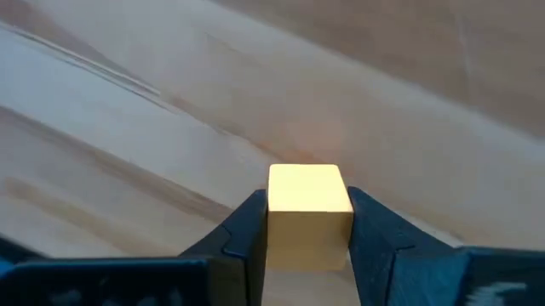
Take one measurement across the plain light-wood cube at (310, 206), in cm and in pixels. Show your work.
Real span ≈ 4.1 cm
Endpoints: (310, 164), (310, 270)
Apparent span = 270 - 164 = 106 px
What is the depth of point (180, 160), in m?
0.14
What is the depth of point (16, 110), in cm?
14.6
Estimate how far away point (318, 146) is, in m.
0.12
